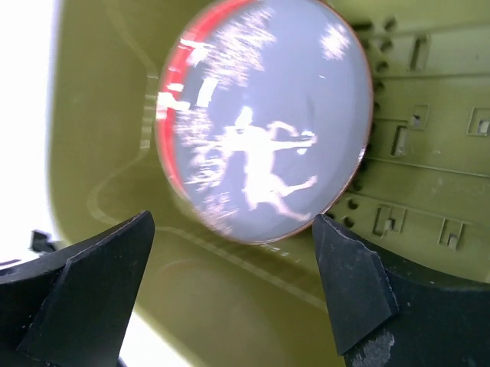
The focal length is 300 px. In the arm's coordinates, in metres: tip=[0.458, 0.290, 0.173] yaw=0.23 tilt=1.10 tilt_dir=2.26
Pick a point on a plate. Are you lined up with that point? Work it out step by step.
Plate: at (264, 102)
Where the gripper would land, going straight down: (346, 212)
Error right in the picture: about -0.062 m
Error up in the picture: about 0.099 m
Picture right, in the arm's axes = (cos(yaw), sin(yaw)) = (cos(0.23), sin(0.23)) = (0.974, 0.228)
Picture up, in the arm's axes = (-sin(yaw), cos(yaw)) = (-0.228, 0.974)
Move = error right * picture right + error up * picture up = -0.062 * (0.974, 0.228) + 0.099 * (-0.228, 0.974) = (-0.083, 0.082) m
Target = tip + move = (0.458, 0.290) + (-0.083, 0.082) = (0.375, 0.372) m
Distance to move = sqrt((-0.083)^2 + 0.082^2) = 0.117 m
Lined up (within 0.02 m)? 0.117 >= 0.02, so no
